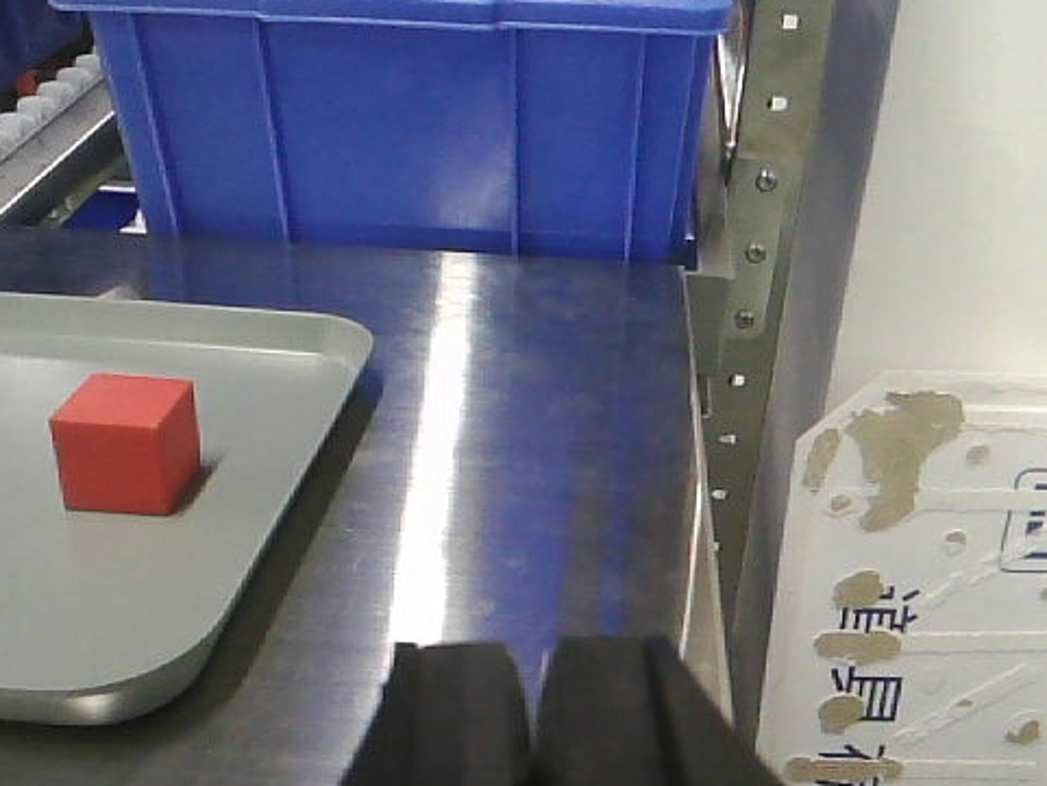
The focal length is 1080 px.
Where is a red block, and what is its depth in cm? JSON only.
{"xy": [125, 443], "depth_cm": 35.3}
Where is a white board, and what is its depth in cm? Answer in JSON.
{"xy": [967, 632], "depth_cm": 97.1}
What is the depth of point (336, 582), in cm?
35.0
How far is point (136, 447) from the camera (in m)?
0.354
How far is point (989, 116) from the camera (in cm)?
78.3
